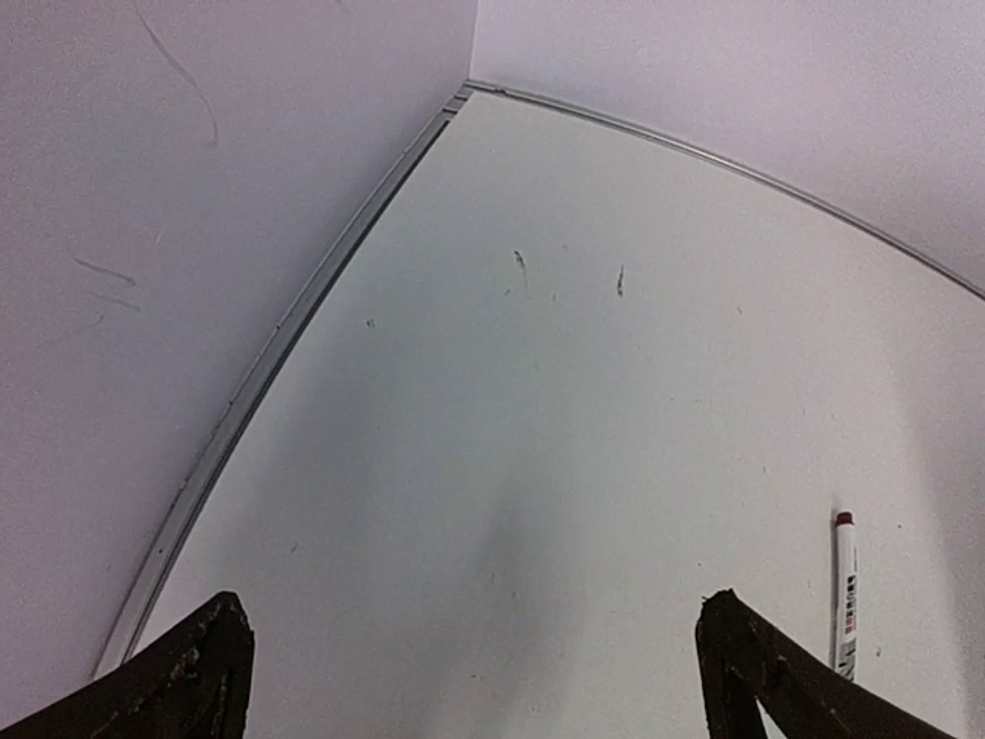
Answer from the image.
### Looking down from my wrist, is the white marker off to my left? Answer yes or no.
no

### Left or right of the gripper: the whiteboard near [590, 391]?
right

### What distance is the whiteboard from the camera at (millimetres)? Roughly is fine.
264 mm

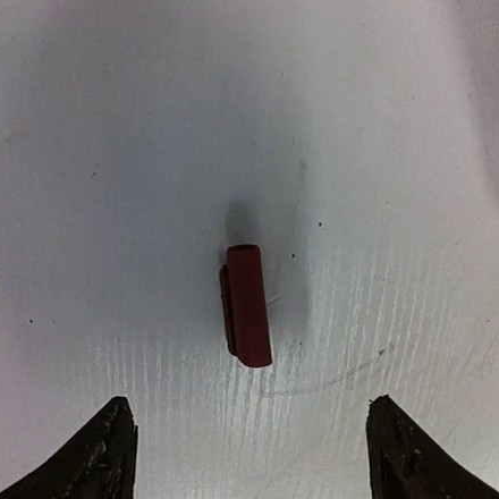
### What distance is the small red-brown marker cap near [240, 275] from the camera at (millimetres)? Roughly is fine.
125 mm

